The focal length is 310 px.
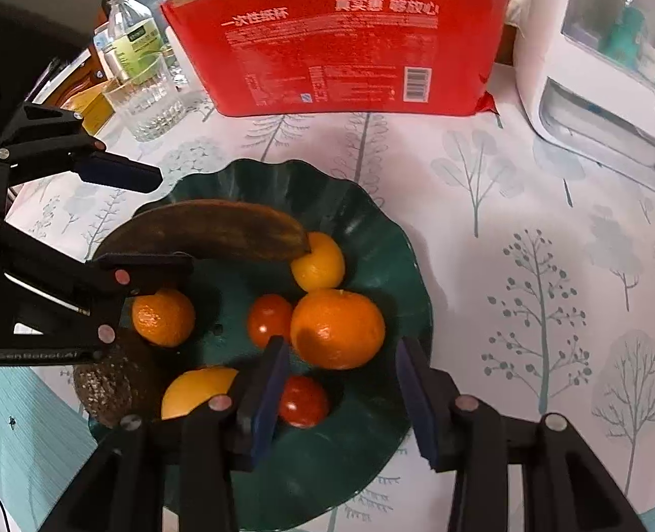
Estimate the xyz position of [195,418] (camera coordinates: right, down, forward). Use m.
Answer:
(-0.036, 0.041, 0.071)

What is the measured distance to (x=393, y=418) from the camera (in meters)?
0.134

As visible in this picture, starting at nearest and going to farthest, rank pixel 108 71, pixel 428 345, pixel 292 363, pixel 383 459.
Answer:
pixel 383 459 → pixel 428 345 → pixel 292 363 → pixel 108 71

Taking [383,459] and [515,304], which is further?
[515,304]

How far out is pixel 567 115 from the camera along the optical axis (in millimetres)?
197

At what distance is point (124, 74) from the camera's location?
0.368 metres

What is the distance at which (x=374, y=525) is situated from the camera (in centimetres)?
12.6

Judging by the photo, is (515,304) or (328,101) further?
(328,101)

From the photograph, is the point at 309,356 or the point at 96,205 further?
the point at 96,205

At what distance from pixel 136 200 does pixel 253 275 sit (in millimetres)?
172

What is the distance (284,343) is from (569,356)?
177 millimetres

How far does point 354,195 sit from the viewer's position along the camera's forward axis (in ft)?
0.629

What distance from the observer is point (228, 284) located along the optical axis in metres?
0.197

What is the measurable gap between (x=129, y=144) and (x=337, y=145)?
0.276 meters

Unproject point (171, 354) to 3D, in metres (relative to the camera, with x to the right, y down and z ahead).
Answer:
(-0.097, 0.055, 0.171)

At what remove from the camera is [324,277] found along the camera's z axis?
0.551ft

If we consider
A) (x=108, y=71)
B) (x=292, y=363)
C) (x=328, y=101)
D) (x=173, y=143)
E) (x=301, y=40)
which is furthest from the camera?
(x=108, y=71)

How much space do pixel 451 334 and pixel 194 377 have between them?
0.142 m

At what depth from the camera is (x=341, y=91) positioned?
24.7 centimetres

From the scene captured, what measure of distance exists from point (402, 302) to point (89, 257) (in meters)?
0.286

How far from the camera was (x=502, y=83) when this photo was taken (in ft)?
0.922

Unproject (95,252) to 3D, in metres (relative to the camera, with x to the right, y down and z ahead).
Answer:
(-0.145, -0.008, 0.154)

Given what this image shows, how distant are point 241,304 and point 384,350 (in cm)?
9.2
